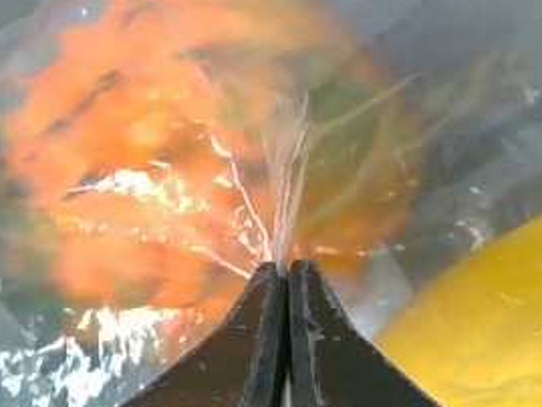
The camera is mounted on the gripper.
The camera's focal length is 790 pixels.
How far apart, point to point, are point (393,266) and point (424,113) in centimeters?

4.5

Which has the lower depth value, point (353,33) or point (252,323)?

point (252,323)

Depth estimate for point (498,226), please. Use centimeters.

21.3

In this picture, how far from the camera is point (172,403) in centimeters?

8.4

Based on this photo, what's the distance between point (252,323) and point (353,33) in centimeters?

14.7

